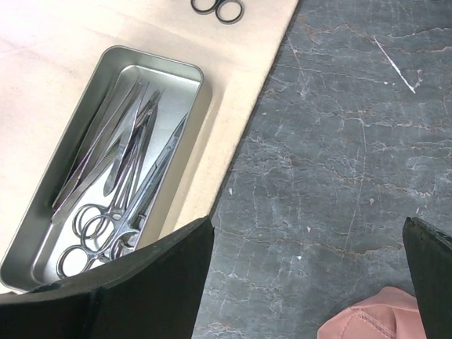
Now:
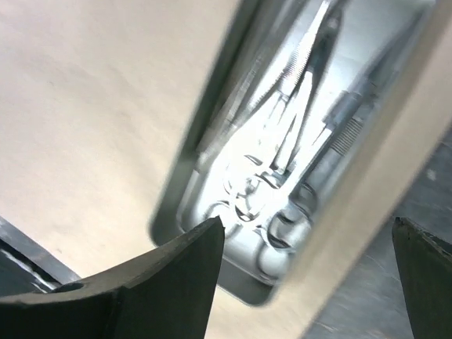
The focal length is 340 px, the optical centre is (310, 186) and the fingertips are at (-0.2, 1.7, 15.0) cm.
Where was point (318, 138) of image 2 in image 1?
[148, 181]
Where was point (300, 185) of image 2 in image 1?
[137, 216]
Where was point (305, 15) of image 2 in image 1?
[132, 108]
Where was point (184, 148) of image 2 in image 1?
[37, 207]
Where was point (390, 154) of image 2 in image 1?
[199, 182]
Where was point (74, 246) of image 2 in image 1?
out of view
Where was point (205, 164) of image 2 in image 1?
[57, 216]
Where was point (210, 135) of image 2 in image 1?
[63, 195]
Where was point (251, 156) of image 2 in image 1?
[98, 204]
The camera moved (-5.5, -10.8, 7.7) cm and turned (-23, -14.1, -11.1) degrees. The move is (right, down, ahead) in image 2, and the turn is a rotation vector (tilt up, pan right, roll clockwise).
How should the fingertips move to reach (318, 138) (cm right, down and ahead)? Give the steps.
In image 1: (148, 181)
Lens distortion: small
Corrected for the turn = (148, 181) rotated by (23, 14.1, 11.1) degrees = (248, 17)
Disparity in y = 17 - 138 = -121 px
Pixels from centre = 17 - 186 = -169 px
Depth = (focal length * move down - pixels from centre * move ahead) / disparity = (340 * (-10.8) - (-169) * 7.7) / (-121) = (-3672 - (-1301.3)) / (-121) = -2370.7 / (-121) = 19.6 cm
Right of the camera = (x - centre x) * depth / focal length = (318 - 310) * 19.6 / 340 = 0.5 cm
Down from the camera = (y - centre y) * depth / focal length = (138 - 186) * 19.6 / 340 = -2.8 cm
Offset = (right, down, depth) - fingertips = (0.5, -2.8, 19.6) - (-0.2, 1.7, 15.0) = (0.7, -4.5, 4.6) cm
Between the fingers? no
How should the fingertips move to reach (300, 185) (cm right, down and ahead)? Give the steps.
In image 1: (137, 216)
Lens distortion: small
Corrected for the turn = (137, 216) rotated by (23, 14.1, 11.1) degrees = (236, 54)
Disparity in y = 54 - 185 = -131 px
Pixels from centre = 54 - 186 = -132 px
Depth = (focal length * move down - pixels from centre * move ahead) / disparity = (340 * (-10.8) - (-132) * 7.7) / (-131) = (-3672 - (-1016.4)) / (-131) = -2655.6 / (-131) = 20.3 cm
Right of the camera = (x - centre x) * depth / focal length = (300 - 310) * 20.3 / 340 = -0.6 cm
Down from the camera = (y - centre y) * depth / focal length = (185 - 186) * 20.3 / 340 = -0.1 cm
Offset = (right, down, depth) - fingertips = (-0.6, -0.1, 20.3) - (-0.2, 1.7, 15.0) = (-0.4, -1.8, 5.3) cm
Between the fingers? no
